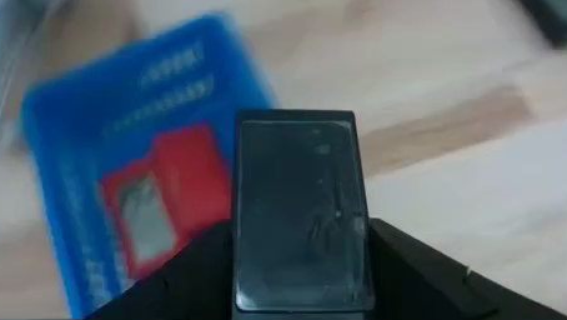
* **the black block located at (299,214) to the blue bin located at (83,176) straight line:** 7in
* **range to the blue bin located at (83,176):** 9in
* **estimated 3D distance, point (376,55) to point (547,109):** 4in
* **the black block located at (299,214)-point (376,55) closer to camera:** the black block located at (299,214)
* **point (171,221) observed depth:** 8in
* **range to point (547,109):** 10in
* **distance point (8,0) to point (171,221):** 6in
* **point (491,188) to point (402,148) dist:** 2in
